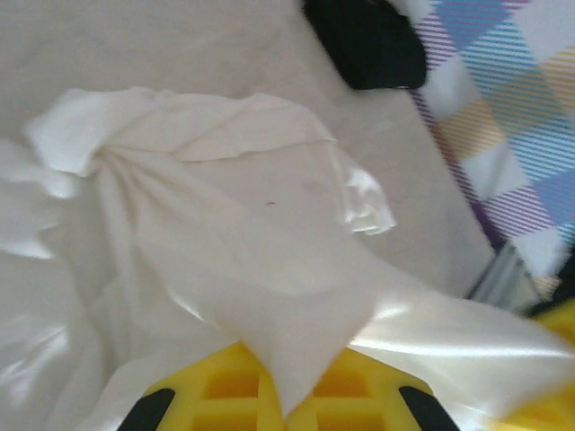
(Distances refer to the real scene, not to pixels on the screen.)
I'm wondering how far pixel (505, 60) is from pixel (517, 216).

275 millimetres.

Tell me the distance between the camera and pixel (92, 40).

309 millimetres.

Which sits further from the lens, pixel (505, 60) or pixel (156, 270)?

Pixel (505, 60).

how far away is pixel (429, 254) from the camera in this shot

502 millimetres.

